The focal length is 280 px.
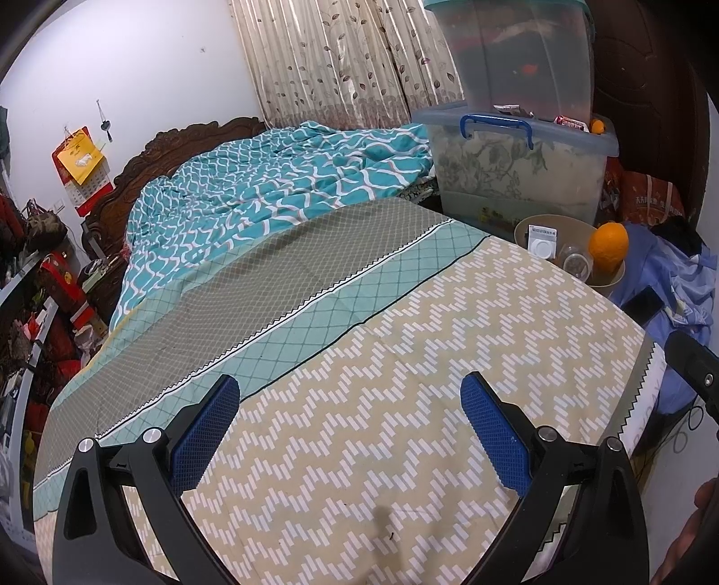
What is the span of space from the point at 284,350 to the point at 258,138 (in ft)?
6.855

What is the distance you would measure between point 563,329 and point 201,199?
1.586 metres

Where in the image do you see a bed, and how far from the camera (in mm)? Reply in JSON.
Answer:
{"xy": [359, 360], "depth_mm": 282}

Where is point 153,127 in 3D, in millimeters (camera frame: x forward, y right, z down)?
(1407, -1572, -1378)

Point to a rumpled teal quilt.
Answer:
(269, 189)

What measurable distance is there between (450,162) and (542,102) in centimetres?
27.0

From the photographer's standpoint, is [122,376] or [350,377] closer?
[350,377]

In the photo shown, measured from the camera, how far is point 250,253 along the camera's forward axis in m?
0.516

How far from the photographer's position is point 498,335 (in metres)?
0.260

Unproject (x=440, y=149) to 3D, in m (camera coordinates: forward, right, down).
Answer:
(0.550, 0.202, -0.356)

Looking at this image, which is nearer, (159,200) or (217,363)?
(217,363)

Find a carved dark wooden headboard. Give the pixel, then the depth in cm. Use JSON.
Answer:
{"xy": [148, 157], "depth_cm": 147.3}

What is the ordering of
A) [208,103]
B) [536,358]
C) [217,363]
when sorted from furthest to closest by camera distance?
[208,103] > [217,363] > [536,358]

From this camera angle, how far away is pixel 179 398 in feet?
0.962

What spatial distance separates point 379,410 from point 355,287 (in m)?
0.184

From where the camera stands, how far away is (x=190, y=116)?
157.7 cm

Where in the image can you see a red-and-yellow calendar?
[83, 166]

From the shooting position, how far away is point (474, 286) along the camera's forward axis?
32.2 cm

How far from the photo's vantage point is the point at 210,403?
0.079 m

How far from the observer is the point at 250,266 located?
50.2cm

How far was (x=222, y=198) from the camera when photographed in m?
1.133

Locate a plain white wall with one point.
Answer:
(134,67)
